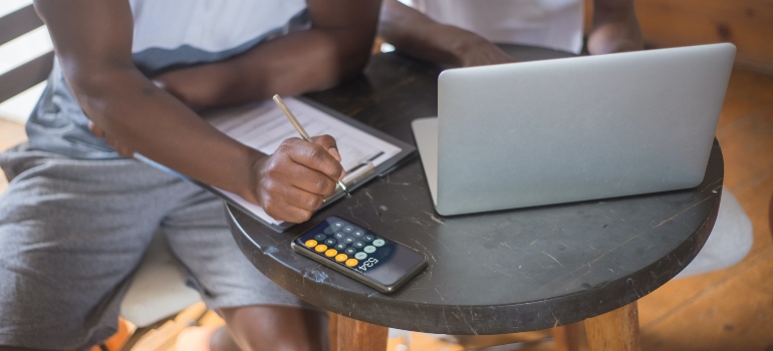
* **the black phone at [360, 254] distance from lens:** 1.096 m
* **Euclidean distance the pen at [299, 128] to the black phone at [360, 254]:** 0.169 m
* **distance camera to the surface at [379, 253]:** 1.094 m
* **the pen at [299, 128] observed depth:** 1.181 m
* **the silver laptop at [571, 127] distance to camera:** 1.068 m
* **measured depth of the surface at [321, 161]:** 1.135 m
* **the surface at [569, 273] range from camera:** 1.067 m
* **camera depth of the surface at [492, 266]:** 1.083 m
